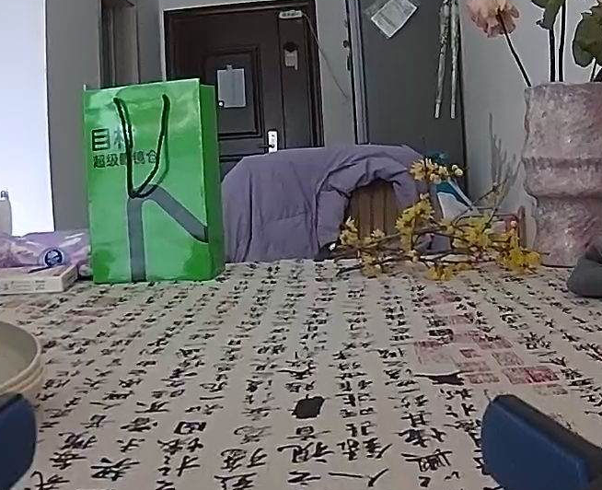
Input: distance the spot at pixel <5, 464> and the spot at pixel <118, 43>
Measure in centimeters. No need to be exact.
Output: 465 centimeters
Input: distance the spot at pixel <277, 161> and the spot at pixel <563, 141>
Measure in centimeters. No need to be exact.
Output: 87 centimeters
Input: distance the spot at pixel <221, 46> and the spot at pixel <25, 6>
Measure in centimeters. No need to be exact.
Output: 240 centimeters
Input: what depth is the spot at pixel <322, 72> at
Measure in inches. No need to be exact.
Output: 204 inches
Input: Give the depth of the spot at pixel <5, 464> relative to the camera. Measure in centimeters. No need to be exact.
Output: 11 centimeters
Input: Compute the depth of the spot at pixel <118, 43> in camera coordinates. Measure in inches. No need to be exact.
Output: 172 inches
